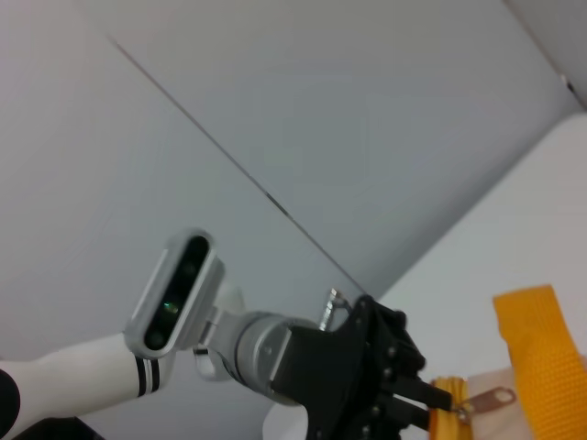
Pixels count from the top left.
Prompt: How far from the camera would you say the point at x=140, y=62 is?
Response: ~0.712 m

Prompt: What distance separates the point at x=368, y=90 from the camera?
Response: ~0.754 m

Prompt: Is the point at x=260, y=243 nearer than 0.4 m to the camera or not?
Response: No

